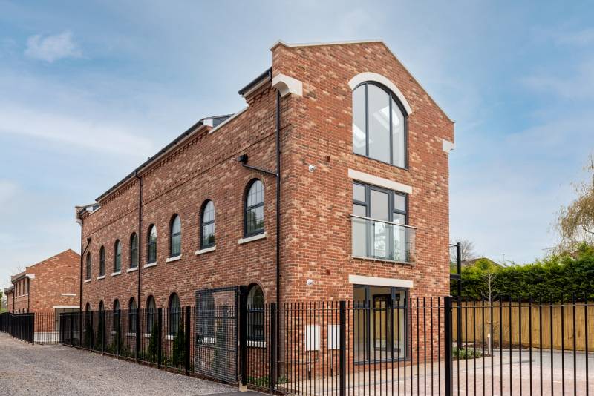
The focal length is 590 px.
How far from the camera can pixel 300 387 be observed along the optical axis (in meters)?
11.8

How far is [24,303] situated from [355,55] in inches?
1652

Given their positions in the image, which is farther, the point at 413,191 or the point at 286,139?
the point at 413,191

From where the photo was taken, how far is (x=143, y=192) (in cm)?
2264

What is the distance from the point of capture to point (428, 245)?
1664cm

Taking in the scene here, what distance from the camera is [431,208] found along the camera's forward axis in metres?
16.9

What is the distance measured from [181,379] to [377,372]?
4550 millimetres

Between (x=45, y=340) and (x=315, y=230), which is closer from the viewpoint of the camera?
(x=315, y=230)

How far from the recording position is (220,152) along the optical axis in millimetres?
16750

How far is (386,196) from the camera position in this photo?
15.7 meters

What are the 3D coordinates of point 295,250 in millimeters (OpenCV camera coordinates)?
(-25, 1163, 13195)

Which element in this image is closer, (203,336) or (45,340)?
(203,336)

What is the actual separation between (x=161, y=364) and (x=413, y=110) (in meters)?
9.96

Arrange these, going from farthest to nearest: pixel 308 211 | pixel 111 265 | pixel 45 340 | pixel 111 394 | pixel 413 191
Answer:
pixel 45 340
pixel 111 265
pixel 413 191
pixel 308 211
pixel 111 394

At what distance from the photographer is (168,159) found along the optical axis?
66.5 ft

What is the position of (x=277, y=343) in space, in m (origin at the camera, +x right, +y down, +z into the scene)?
(-0.42, 3.12, 12.70)

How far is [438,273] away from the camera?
663 inches

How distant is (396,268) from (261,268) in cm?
371

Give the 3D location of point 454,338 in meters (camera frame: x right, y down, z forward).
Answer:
(5.72, 5.10, 21.53)

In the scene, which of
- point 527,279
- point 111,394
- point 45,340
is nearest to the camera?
point 111,394

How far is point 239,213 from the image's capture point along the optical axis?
1556 cm

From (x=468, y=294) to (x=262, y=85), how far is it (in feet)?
45.4

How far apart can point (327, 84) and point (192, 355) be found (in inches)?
297
